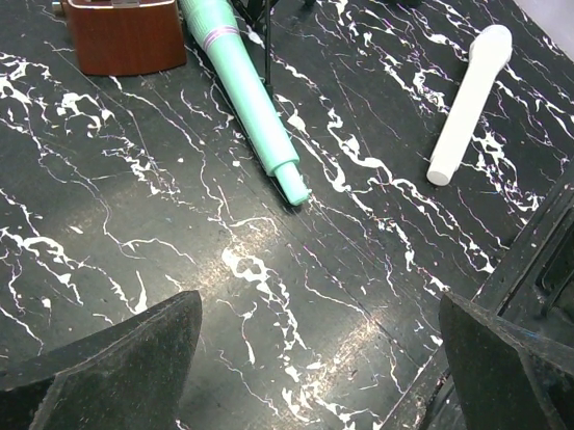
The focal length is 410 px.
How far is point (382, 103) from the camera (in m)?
0.453
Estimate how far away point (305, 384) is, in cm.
33.8
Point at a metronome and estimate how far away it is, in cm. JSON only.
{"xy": [123, 31], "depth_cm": 32.9}
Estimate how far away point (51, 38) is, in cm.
35.6
